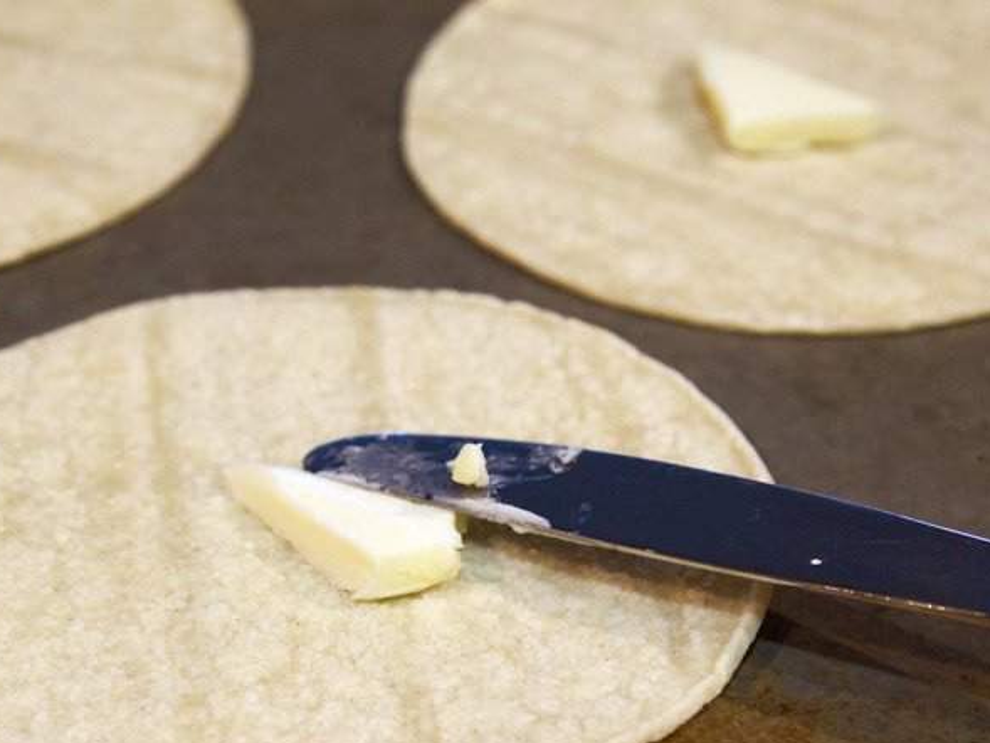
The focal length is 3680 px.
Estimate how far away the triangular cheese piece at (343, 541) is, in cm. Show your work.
Edges: (226, 482), (461, 547)
Actual size ≈ 3.7 cm
Size in the image = sqrt((461 - 226)^2 + (547 - 482)^2) = 244 px
Depth = focal length * actual size / size in the image = 3680 * 3.7 / 244 = 55.8 cm
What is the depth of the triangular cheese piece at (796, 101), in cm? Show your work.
Edges: (692, 60), (879, 132)
Actual size ≈ 3.5 cm
Size in the image = sqrt((879 - 692)^2 + (132 - 60)^2) = 200 px
Depth = focal length * actual size / size in the image = 3680 * 3.5 / 200 = 64.4 cm
